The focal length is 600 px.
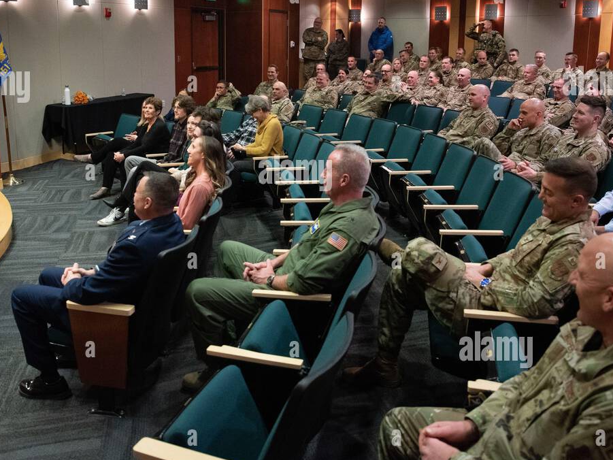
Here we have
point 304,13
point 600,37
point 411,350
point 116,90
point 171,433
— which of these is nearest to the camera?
point 171,433

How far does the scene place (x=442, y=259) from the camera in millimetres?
2487

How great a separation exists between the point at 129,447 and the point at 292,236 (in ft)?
4.73

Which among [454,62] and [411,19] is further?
[411,19]

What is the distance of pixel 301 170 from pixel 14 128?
4686mm

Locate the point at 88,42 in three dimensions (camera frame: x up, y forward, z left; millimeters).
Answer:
(2705, 8545, 3143)

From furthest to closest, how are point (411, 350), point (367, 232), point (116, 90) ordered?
point (116, 90) → point (411, 350) → point (367, 232)

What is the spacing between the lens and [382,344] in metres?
2.72

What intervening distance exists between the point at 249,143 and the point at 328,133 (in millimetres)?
1198

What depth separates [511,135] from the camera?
5.17 meters

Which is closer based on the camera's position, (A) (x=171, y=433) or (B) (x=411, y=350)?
(A) (x=171, y=433)

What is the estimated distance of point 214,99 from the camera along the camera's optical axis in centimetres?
820

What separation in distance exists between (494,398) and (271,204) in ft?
14.2

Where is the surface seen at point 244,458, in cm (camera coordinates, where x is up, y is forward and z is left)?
(-64, 172, 17)

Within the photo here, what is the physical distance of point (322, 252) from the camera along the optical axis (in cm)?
243

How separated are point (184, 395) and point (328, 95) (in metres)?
6.22

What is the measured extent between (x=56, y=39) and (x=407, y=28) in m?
8.96

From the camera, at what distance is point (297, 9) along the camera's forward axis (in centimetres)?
1205

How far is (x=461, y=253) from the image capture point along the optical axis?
304 cm

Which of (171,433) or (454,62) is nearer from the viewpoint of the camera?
(171,433)

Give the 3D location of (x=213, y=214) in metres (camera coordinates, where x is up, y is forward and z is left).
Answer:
(0.08, 2.89, 0.45)

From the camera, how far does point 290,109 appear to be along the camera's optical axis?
7.13 meters

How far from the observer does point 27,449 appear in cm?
231
